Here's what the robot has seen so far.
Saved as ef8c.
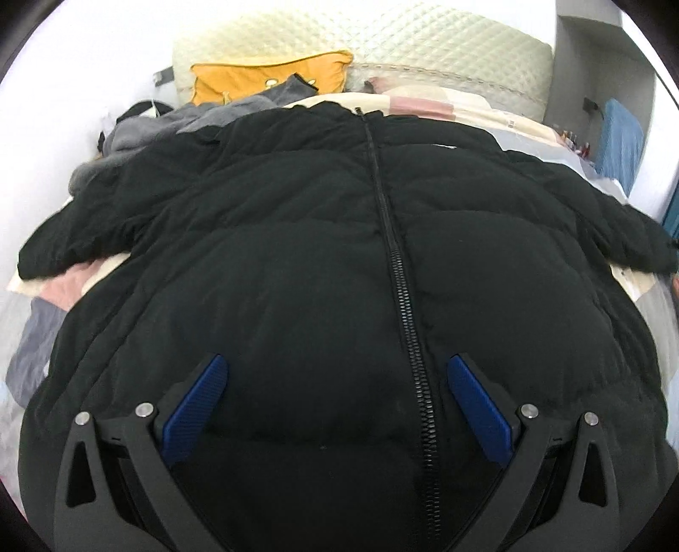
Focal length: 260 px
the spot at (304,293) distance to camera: 143 mm.
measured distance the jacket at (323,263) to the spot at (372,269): 30 mm.
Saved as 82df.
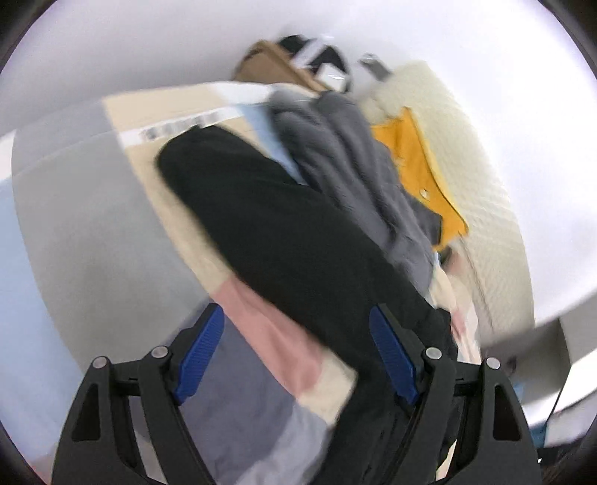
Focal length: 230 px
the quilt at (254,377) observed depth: 202 mm.
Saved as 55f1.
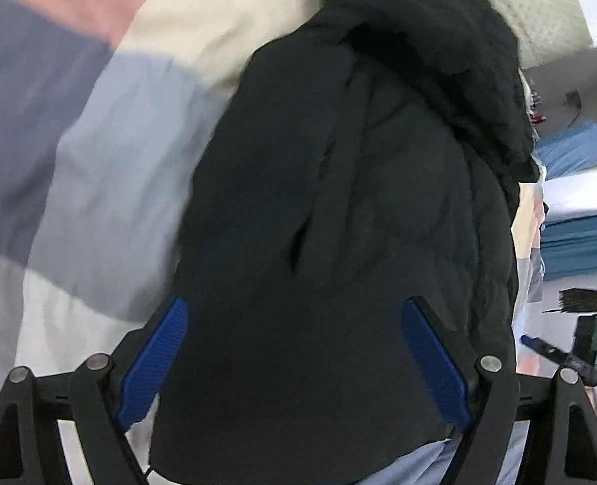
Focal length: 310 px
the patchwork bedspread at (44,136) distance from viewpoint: 104 mm.
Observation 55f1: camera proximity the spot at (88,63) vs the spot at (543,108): The spot at (88,63).
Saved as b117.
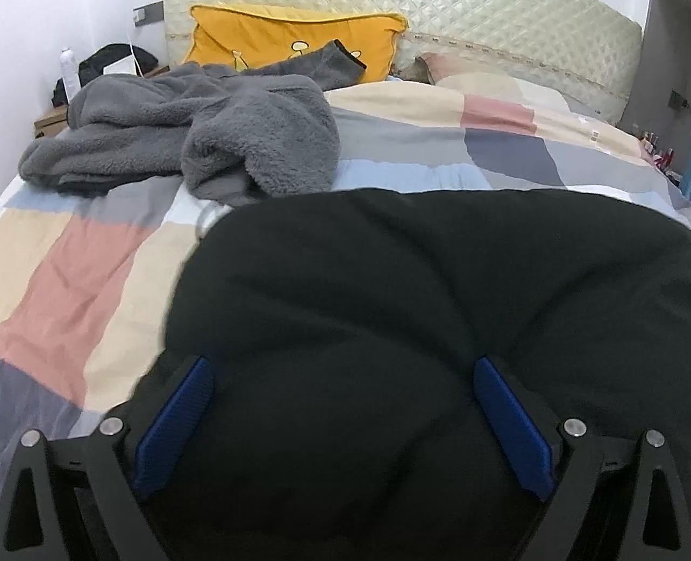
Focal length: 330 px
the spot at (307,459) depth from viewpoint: 91 mm.
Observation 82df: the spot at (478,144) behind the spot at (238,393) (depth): 536 mm.
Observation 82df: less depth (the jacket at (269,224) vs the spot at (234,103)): The jacket at (269,224).
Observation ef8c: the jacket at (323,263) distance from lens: 161 mm.
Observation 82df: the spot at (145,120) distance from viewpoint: 237 mm.
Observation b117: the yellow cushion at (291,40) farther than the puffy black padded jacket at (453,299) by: 584 mm.
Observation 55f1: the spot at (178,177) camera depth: 168 mm.
